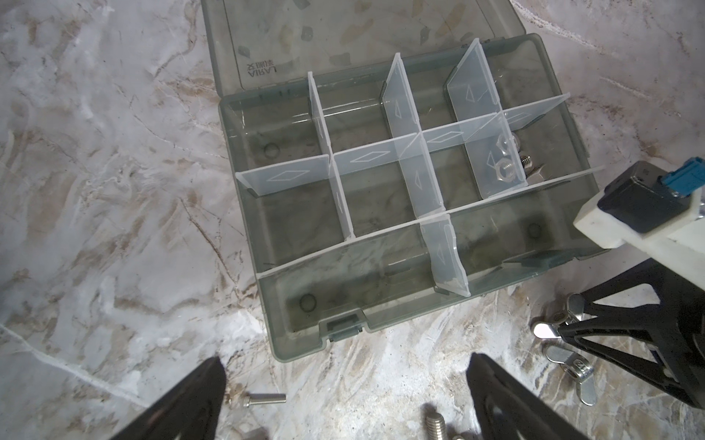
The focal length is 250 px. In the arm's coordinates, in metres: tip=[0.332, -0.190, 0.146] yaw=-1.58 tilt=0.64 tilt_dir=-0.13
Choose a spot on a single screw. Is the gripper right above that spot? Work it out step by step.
Single screw: pixel (263, 399)
Spot straight below the gripper: (335, 323)
Offset right in the picture ≈ -0.060 m
Offset up in the picture ≈ -0.065 m
Picture right, in the arm's axes = (cos(yaw), sin(yaw)) = (cos(-1.58), sin(-1.58)) = (-0.009, -1.000)
Picture up, in the arm's axes = (-sin(yaw), cos(yaw)) = (1.000, -0.009)
Move = offset right · picture right + offset up · picture up = -0.060 · (-0.009, -1.000) + (-0.065) · (1.000, -0.009) = (-0.064, 0.061) m
Goal = tip + move = (0.332, -0.190) + (-0.064, 0.061) = (0.268, -0.129) m
Length of the move = √((-0.064)² + 0.061²) = 0.088 m
Lined up (within 0.02 m)? 0.088 ≥ 0.02, so no
